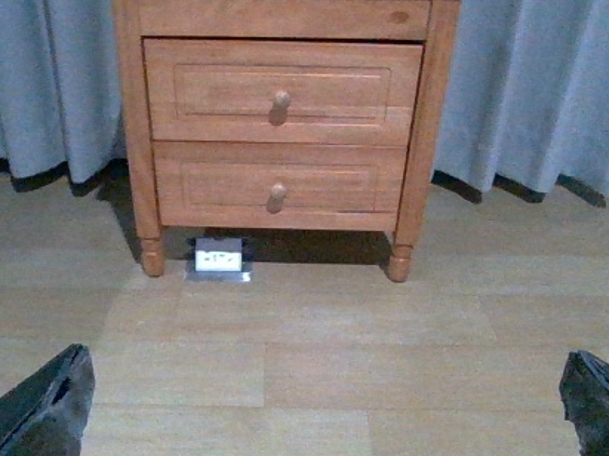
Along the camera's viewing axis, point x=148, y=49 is 78 cm out.
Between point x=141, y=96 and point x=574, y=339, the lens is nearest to point x=141, y=96.
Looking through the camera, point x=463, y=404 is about 79 cm away.
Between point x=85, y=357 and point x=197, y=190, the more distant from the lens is point x=197, y=190.
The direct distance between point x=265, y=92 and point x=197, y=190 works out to 18 cm.
